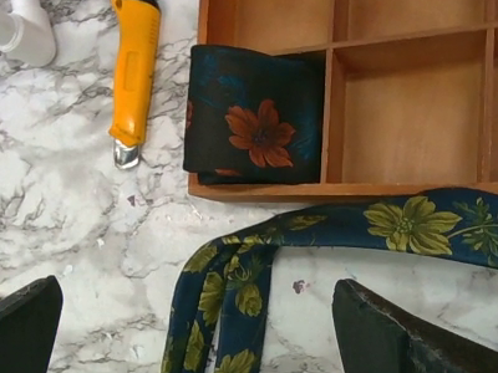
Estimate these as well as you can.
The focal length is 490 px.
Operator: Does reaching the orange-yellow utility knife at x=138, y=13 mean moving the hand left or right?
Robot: Confirmed: left.
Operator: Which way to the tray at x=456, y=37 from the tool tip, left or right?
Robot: Right, that's it.
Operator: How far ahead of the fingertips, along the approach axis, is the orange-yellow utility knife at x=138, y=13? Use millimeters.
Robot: 294 mm more.
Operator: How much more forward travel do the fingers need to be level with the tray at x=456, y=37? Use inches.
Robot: Around 6.6 in to go.
